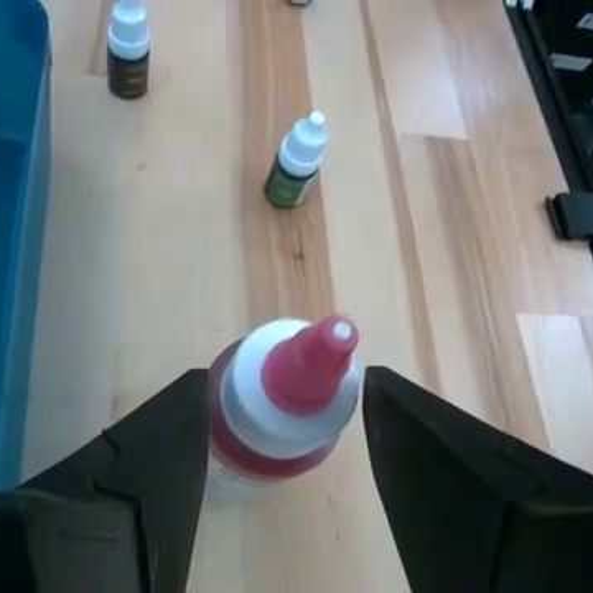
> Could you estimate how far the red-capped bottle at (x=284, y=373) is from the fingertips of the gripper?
0.012 m
